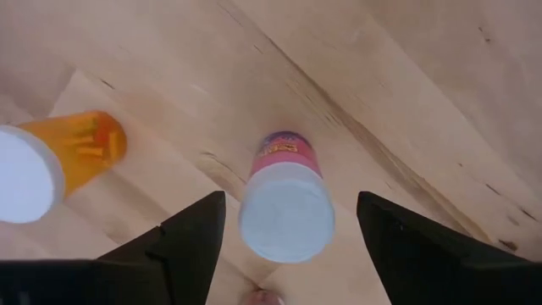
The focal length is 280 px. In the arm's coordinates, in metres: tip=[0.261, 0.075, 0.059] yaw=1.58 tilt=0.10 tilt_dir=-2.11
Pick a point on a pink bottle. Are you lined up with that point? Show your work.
Pink bottle: pixel (284, 203)
Spot straight below the gripper: (295, 200)
Error right in the picture ≈ -0.004 m
Error up in the picture ≈ 0.002 m
Picture right, in the arm's axes = (cos(yaw), sin(yaw)) = (cos(1.58), sin(1.58)) = (-0.009, 1.000)
Picture up, in the arm's axes = (-sin(yaw), cos(yaw)) = (-1.000, -0.009)
Move = error right × picture right + error up × picture up = -0.004 × (-0.009, 1.000) + 0.002 × (-1.000, -0.009) = (-0.002, -0.004) m
New position = tip + move = (0.261, 0.075) + (-0.002, -0.004) = (0.259, 0.071) m
Length of the move = √((-0.002)² + (-0.004)²) = 0.004 m
Lined up (within 0.02 m)? 0.004 < 0.02, so yes
